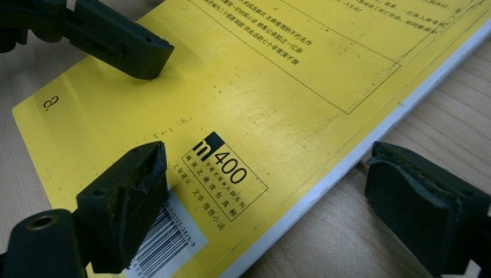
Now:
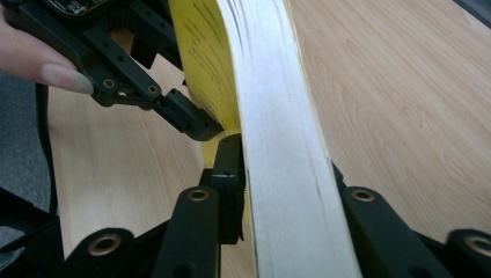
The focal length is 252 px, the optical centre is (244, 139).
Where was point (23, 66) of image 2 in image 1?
moved
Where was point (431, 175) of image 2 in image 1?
out of view
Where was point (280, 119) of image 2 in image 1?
moved
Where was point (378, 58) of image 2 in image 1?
out of view
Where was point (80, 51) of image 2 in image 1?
moved
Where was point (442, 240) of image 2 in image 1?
out of view
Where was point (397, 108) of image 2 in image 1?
out of view
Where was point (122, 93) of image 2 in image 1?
moved
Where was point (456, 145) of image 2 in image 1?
out of view
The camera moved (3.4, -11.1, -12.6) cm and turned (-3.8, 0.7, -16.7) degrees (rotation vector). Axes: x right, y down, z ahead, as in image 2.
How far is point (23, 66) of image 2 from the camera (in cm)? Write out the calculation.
In image 1: it moved, so can't triangulate
Depth by eye: about 12.4 cm
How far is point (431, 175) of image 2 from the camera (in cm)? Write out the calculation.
In image 1: out of view, so can't triangulate
Depth by eye: about 26.6 cm
